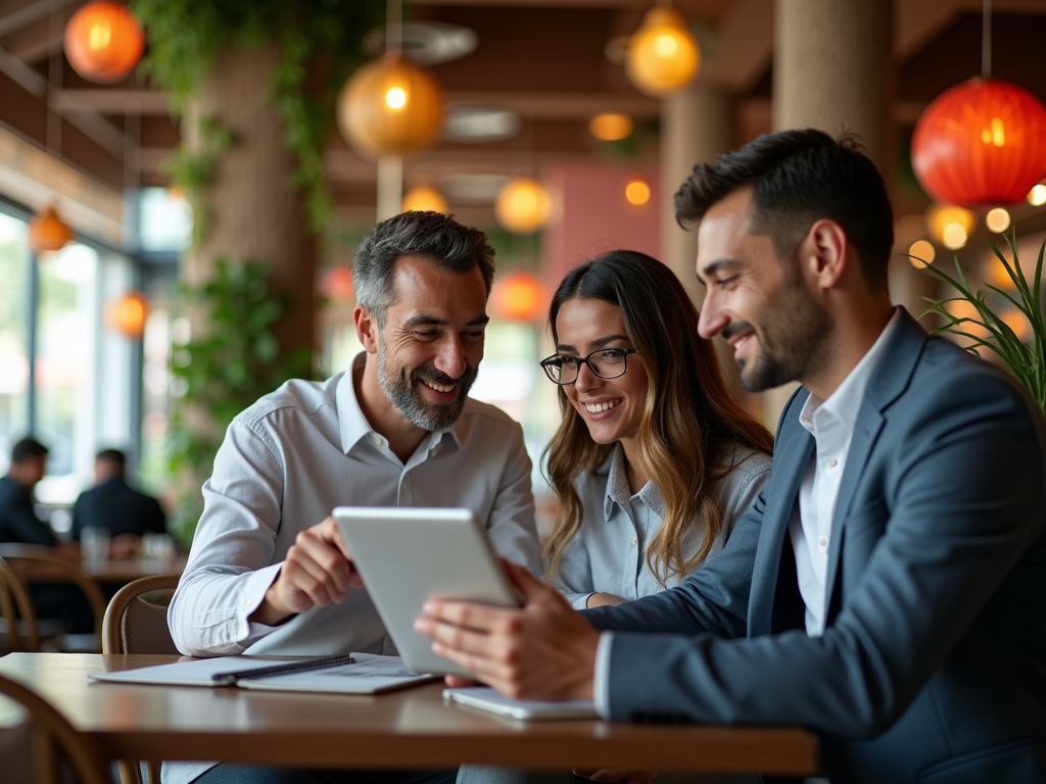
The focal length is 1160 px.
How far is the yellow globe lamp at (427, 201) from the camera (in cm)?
879.7
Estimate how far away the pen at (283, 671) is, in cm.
153.1
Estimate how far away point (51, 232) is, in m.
6.86
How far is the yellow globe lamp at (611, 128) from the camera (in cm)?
975.8
